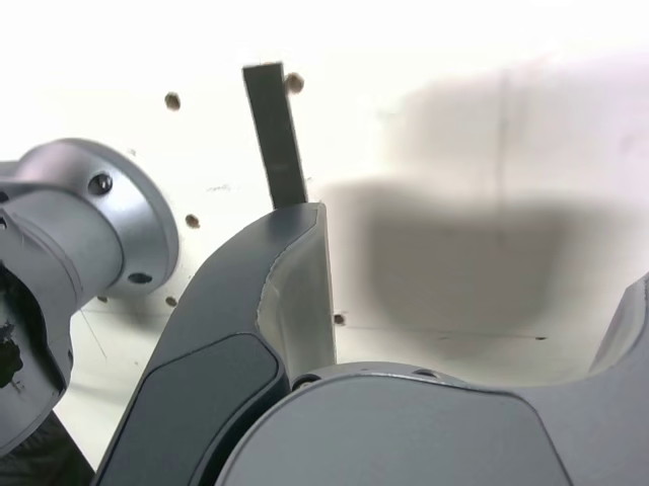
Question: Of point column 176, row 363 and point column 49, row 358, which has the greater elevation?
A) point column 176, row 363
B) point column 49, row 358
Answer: A

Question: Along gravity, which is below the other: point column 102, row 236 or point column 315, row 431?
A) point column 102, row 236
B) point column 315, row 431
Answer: A

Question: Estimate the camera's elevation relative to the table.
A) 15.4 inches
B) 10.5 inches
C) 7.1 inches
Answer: C

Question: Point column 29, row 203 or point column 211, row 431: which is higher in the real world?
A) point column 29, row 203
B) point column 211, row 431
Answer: B

